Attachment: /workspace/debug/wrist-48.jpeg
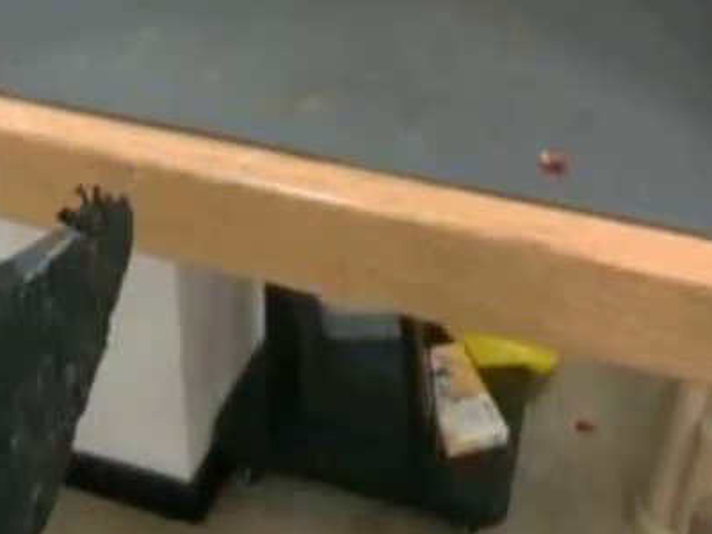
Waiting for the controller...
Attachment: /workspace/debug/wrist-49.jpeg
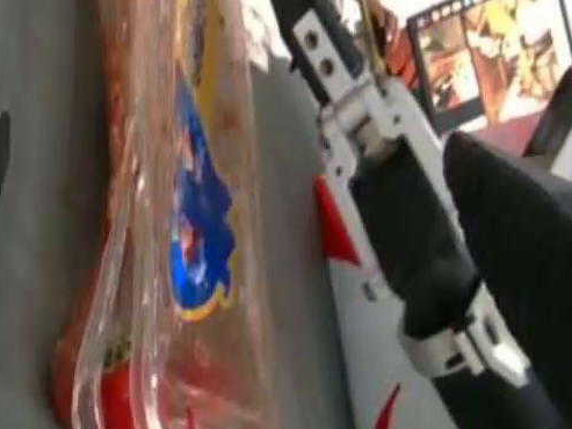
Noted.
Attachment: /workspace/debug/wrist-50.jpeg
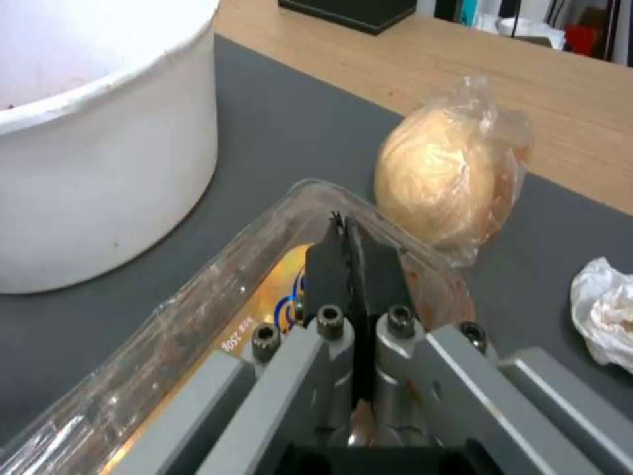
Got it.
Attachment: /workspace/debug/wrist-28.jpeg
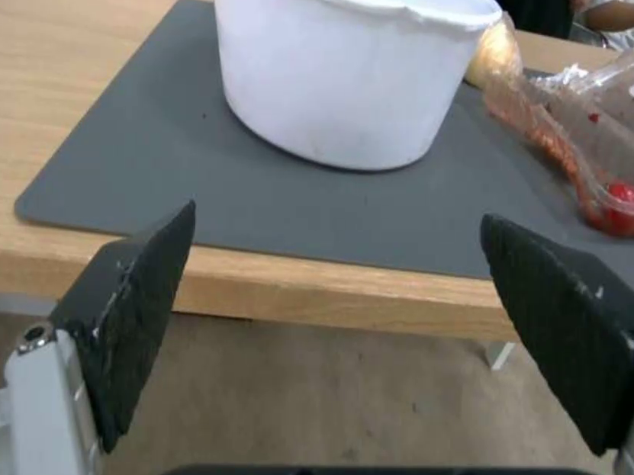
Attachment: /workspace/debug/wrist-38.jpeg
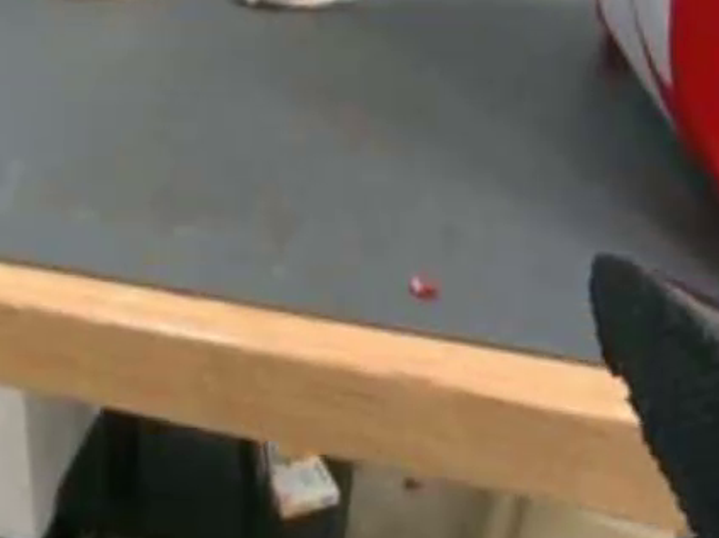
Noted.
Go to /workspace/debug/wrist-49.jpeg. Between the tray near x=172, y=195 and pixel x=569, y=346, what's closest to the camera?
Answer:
pixel x=569, y=346
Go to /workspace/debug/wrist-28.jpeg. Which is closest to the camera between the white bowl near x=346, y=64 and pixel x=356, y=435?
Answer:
the white bowl near x=346, y=64
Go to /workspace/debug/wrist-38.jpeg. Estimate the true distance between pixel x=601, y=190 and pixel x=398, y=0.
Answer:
24cm
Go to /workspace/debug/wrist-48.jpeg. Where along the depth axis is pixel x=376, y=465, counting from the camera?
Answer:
124cm
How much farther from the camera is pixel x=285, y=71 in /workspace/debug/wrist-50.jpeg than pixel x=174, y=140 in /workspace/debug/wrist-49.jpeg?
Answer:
21cm
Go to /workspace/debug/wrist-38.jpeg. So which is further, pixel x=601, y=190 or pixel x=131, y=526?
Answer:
pixel x=131, y=526
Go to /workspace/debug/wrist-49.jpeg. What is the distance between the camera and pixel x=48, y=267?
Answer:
16cm
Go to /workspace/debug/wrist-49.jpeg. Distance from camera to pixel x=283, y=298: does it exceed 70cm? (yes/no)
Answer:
no
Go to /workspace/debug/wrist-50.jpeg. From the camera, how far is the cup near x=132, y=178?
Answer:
18cm
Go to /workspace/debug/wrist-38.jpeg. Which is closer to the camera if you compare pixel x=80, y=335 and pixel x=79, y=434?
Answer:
pixel x=80, y=335
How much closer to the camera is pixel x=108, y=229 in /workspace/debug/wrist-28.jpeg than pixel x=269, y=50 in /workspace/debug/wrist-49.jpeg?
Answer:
21cm
